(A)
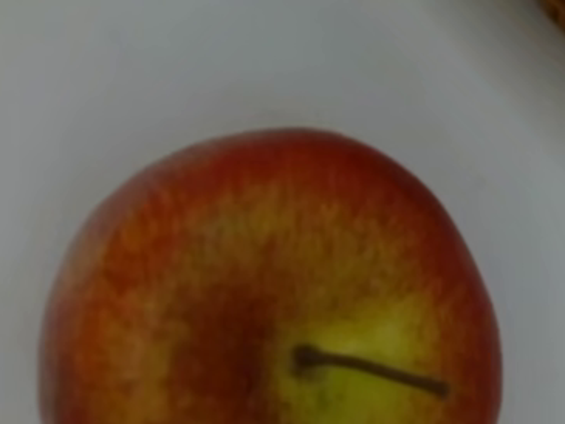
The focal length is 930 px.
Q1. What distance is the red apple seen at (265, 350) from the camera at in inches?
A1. 5.6 inches

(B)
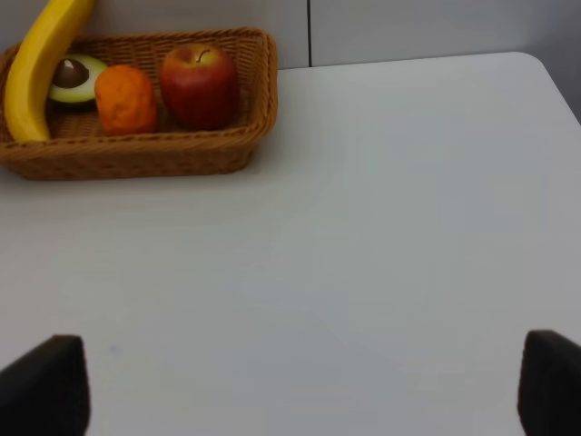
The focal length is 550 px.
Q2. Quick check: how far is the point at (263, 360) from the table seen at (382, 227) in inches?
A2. 6.5 inches

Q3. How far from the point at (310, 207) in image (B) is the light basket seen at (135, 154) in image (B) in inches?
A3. 6.6 inches

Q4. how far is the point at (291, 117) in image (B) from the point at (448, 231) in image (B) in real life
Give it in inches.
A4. 8.9 inches

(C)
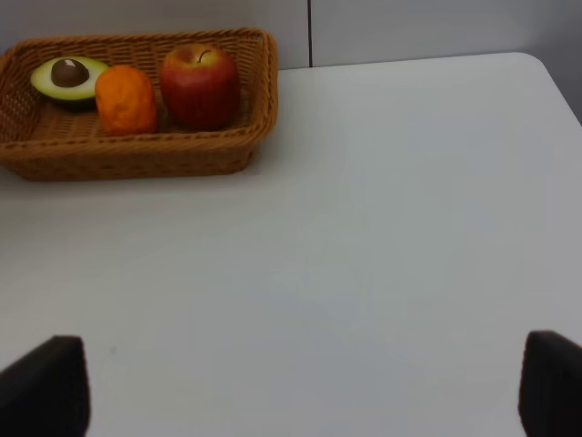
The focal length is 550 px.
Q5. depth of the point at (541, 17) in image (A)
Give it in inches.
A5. 9.2 inches

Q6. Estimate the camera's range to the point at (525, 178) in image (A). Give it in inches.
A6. 9.1 inches

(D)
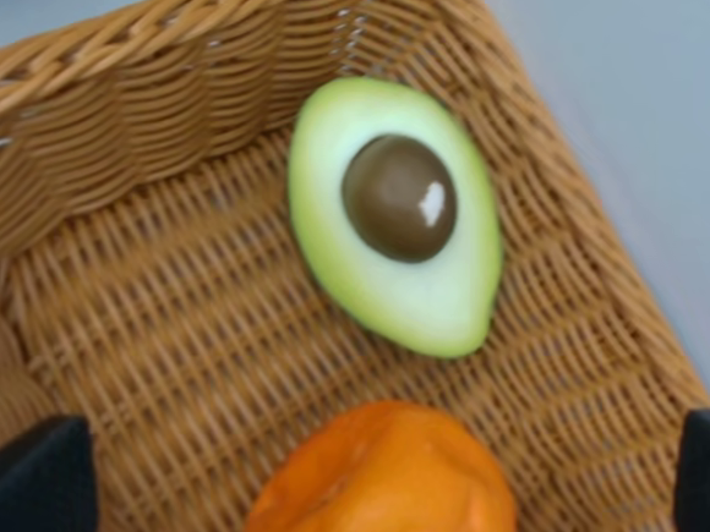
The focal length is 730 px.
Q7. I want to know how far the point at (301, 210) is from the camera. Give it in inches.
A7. 8.0 inches

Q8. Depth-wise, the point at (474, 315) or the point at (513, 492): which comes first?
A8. The point at (474, 315)

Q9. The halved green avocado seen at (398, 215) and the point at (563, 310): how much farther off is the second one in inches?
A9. 1.4 inches

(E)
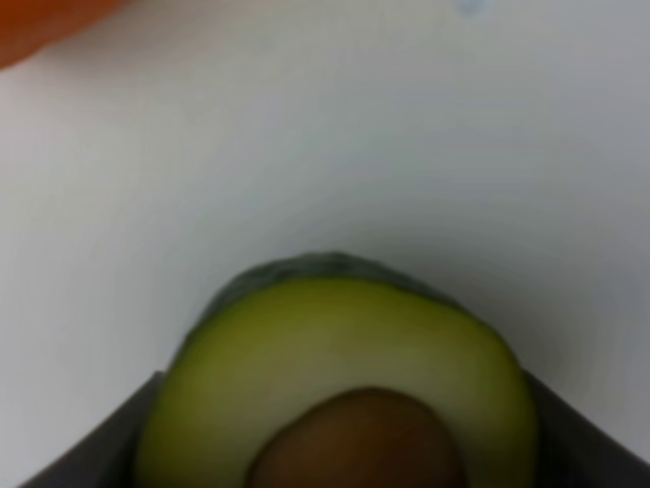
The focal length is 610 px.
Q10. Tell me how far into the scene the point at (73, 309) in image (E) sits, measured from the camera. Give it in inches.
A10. 4.9 inches

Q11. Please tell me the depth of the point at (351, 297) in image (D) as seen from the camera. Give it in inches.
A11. 8.1 inches

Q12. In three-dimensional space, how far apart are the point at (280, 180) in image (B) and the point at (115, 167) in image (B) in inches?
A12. 6.3 inches

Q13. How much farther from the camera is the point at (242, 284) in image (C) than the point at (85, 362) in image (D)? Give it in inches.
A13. 9.7 inches

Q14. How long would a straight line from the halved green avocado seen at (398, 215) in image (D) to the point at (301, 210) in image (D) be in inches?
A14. 1.1 inches

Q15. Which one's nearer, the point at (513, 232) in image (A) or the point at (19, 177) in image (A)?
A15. The point at (19, 177) in image (A)

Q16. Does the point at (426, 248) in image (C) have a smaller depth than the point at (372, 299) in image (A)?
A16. No

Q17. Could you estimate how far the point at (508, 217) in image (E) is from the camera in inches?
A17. 4.5 inches

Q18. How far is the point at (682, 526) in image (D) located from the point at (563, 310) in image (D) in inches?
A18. 5.0 inches

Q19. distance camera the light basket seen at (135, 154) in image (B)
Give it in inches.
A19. 19.8 inches

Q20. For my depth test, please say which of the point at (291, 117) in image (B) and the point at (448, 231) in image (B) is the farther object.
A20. The point at (291, 117) in image (B)

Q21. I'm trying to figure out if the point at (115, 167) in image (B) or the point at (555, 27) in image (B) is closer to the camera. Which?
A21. The point at (115, 167) in image (B)

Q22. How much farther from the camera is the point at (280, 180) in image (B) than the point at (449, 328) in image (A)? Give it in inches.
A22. 15.5 inches

